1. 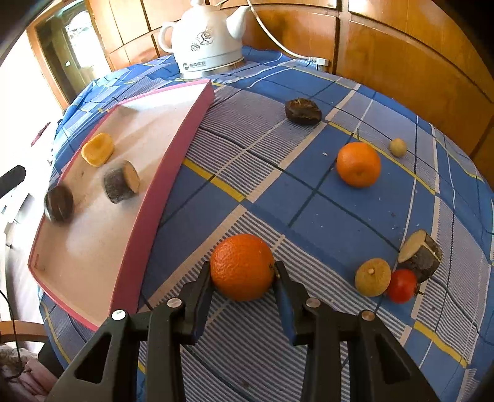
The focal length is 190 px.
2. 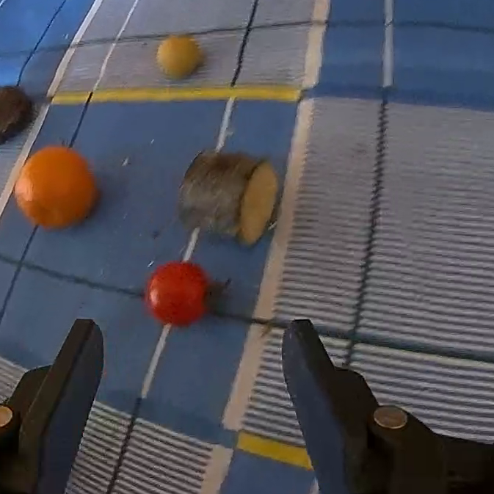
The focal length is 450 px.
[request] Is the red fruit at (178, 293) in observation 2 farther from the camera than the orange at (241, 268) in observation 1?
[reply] Yes.
